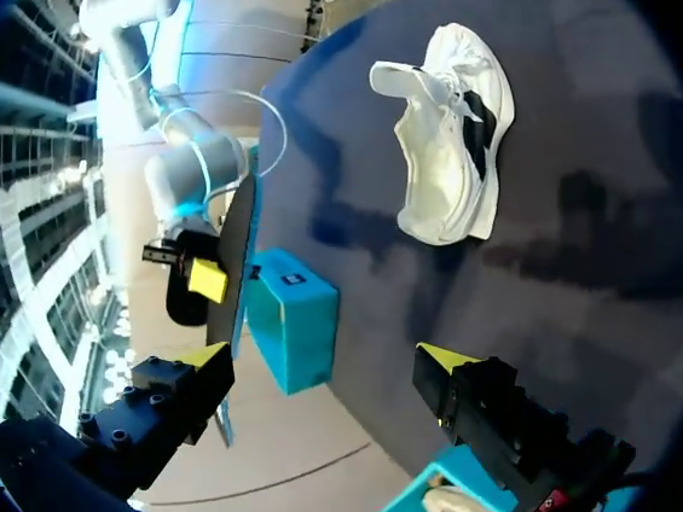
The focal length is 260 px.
The estimated depth of point (287, 362) from the camera is 56.2 centimeters.
The distance from the camera to point (267, 452) is 130.6 centimeters.
From the look of it, point (359, 355) is 55.0 centimeters from the camera.
Point (330, 40) and point (267, 452) sit about 210.7 centimeters from each other.
Between point (232, 100) and point (412, 344), the one that comes first in depth is point (412, 344).
